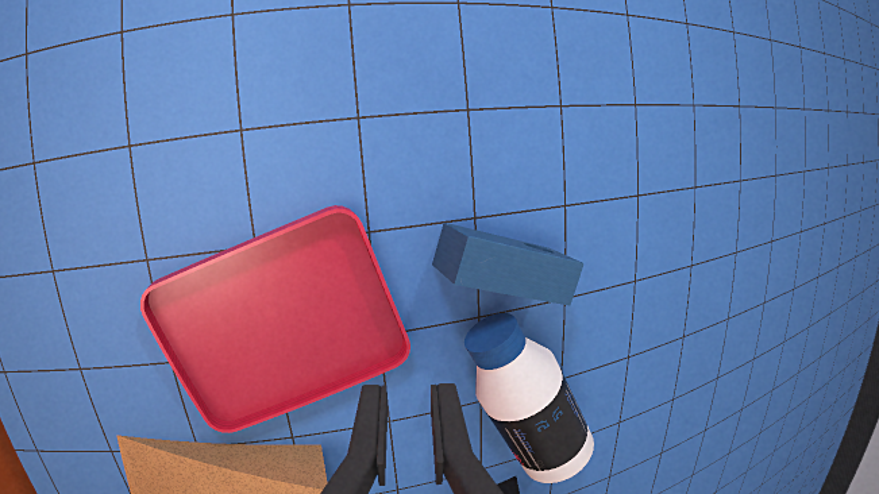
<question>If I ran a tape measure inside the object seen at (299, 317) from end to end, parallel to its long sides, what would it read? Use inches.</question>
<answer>4.6</answer>
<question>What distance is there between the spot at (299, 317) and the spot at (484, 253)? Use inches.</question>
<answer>3.9</answer>
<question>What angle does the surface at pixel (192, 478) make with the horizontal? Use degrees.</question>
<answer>19</answer>
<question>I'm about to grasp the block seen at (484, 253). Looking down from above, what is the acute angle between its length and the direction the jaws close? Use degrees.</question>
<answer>17</answer>
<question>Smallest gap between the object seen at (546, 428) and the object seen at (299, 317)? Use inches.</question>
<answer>1.1</answer>
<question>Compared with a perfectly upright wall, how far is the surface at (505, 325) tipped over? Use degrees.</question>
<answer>0</answer>
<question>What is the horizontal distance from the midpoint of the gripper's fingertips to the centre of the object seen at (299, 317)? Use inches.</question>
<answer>1.8</answer>
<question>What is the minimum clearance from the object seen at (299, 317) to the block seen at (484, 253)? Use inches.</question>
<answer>1.1</answer>
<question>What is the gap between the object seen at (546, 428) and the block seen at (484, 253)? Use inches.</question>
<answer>0.5</answer>
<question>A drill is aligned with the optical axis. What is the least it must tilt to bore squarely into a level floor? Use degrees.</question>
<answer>23</answer>
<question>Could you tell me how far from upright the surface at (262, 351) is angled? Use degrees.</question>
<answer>90</answer>
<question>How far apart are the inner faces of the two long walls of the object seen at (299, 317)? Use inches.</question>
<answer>3.5</answer>
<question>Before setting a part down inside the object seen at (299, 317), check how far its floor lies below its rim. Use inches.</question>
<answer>0.4</answer>
